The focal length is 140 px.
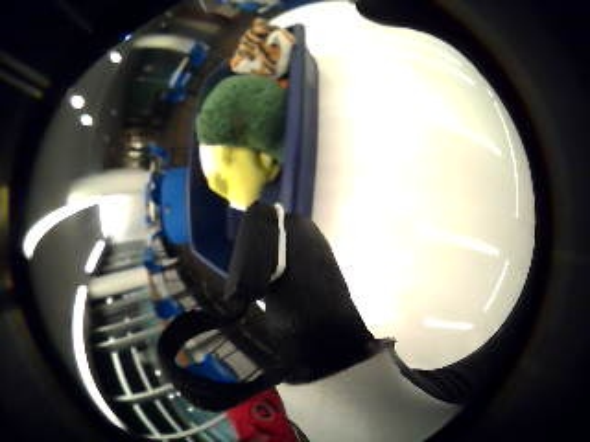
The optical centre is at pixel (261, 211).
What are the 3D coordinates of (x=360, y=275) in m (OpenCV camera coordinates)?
(0.138, 0.090, 0.165)

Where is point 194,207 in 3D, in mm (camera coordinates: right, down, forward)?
(-140, -10, 277)

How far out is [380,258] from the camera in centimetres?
14.8

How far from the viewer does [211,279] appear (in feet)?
7.203

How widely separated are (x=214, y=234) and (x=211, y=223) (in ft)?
0.091

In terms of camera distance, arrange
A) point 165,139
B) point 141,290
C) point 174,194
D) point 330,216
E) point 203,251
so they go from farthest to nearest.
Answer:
point 165,139
point 141,290
point 174,194
point 203,251
point 330,216

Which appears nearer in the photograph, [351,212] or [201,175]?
[351,212]

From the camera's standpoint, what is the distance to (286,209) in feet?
0.427

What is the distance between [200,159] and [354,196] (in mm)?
282

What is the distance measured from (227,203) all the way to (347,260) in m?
0.264

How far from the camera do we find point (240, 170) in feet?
0.615

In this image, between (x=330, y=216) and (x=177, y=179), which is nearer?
(x=330, y=216)

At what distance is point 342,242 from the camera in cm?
18.1

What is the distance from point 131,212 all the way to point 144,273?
8.841ft

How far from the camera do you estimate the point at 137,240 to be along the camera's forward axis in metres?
4.081

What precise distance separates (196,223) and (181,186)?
0.549 meters

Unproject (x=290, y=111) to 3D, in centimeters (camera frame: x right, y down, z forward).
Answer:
(2.8, -10.0, 12.1)

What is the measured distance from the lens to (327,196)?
18.9 centimetres

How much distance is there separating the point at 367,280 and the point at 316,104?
268mm

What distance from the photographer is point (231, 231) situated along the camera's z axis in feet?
1.059

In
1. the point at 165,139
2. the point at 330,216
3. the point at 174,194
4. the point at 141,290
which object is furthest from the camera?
the point at 165,139

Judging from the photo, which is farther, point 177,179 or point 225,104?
point 177,179

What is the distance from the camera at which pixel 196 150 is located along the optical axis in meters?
0.259
